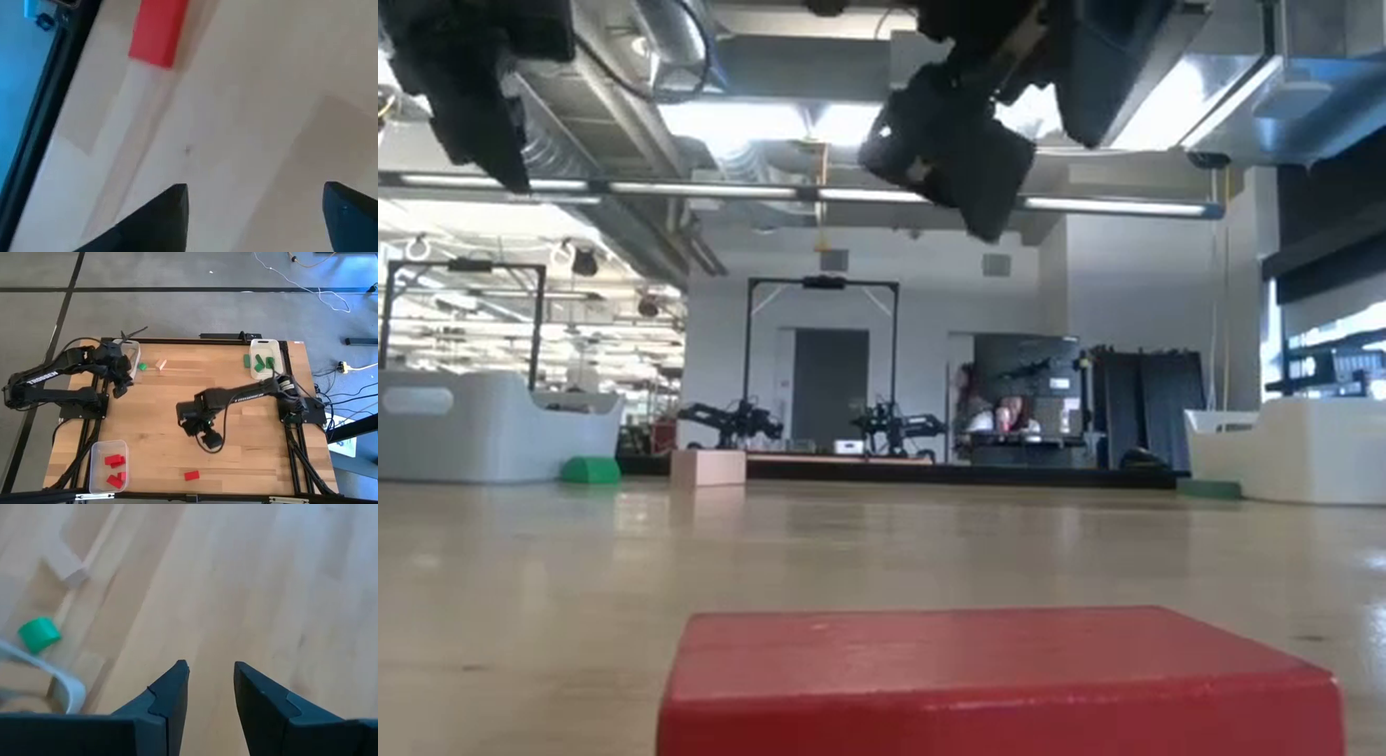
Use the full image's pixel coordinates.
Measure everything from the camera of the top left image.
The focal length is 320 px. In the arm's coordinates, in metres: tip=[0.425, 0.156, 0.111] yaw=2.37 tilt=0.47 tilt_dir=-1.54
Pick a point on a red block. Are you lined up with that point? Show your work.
Red block: pixel (158, 20)
Where the gripper would land: (304, 165)
Error right in the image ≈ -0.105 m
Error up in the image ≈ 0.104 m
Image right, in the arm's axes = (cos(yaw), sin(yaw)) = (cos(2.37), sin(2.37)) = (-0.717, 0.697)
Image up, in the arm's axes = (-sin(yaw), cos(yaw)) = (-0.697, -0.717)
Move = error right × image right + error up × image up = -0.105 × (-0.717, 0.697) + 0.104 × (-0.697, -0.717) = (0.003, -0.148) m
New position = tip + move = (0.425, 0.156) + (0.003, -0.148) = (0.428, 0.008) m
Length of the move = √(0.003² + (-0.148)²) = 0.148 m
Lined up (within 0.02 m)? 0.148 ≥ 0.02, so no
